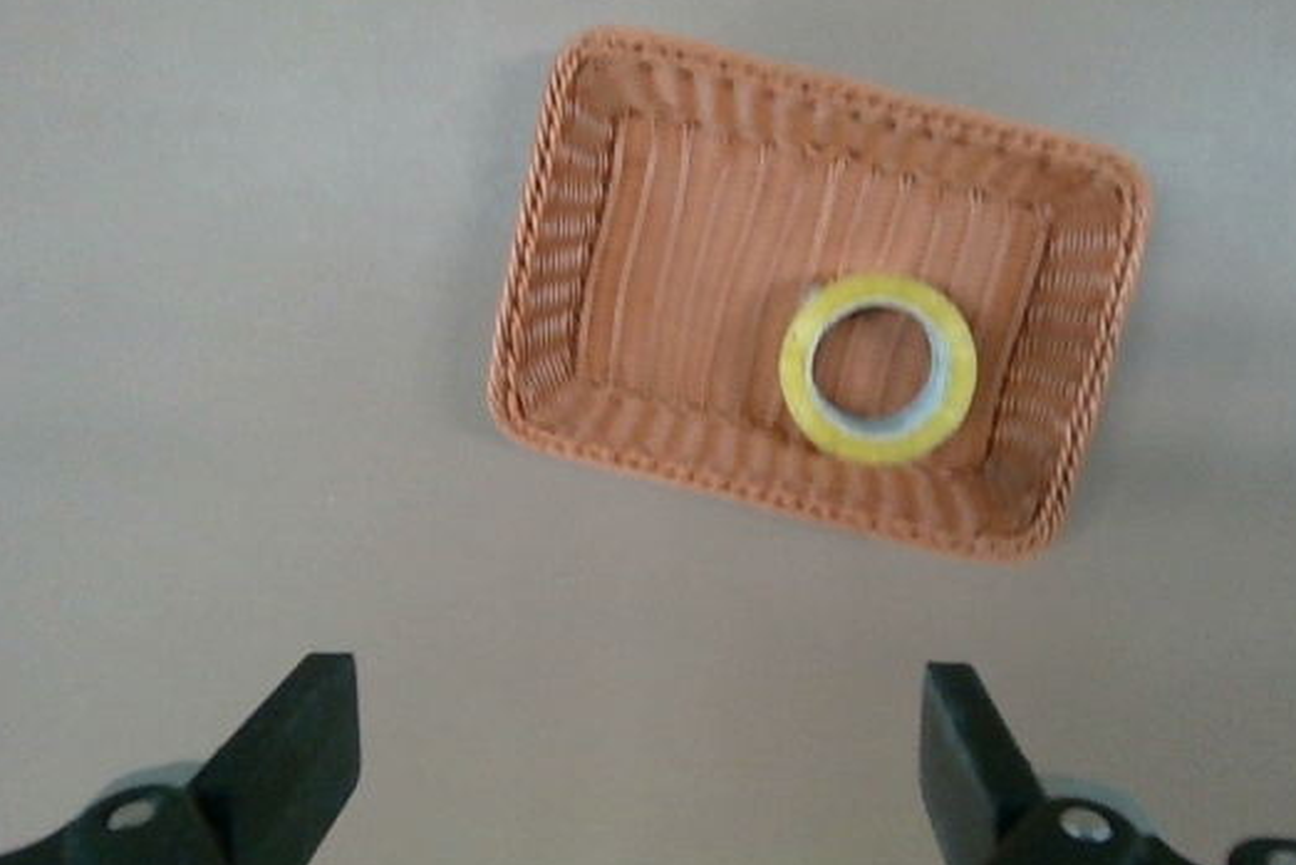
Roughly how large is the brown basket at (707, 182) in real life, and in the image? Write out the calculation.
Actual size ≈ 34.4 cm
Edges: (521, 221), (1108, 369)
Apparent size = √((1108 − 521)² + (369 − 221)²) = 605 px
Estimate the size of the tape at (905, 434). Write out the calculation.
Actual size ≈ 11.4 cm
Edges: (779, 370), (975, 370)
Apparent size = 975 − 779 = 196 px
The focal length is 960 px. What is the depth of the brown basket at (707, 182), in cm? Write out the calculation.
Distance = focal length × actual size / apparent size = 960 × 34.4 / 605 = 54.6 cm
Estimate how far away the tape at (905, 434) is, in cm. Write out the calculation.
Distance = focal length × actual size / apparent size = 960 × 11.4 / 196 = 55.8 cm
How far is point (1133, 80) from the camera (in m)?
0.584
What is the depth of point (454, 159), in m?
0.609
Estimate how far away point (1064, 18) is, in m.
0.581
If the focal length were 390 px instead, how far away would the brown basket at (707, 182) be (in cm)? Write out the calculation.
Distance = focal length × actual size / apparent size = 390 × 34.4 / 605 = 22.2 cm
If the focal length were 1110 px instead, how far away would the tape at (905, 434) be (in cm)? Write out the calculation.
Distance = focal length × actual size / apparent size = 1110 × 11.4 / 196 = 64.6 cm
